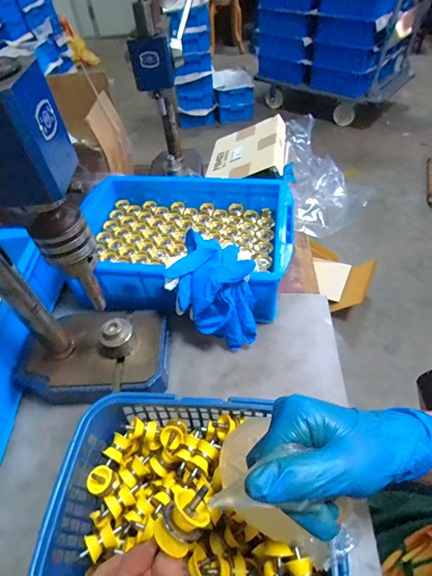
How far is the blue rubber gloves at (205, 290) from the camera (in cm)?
47.5
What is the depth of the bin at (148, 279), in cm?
58.1
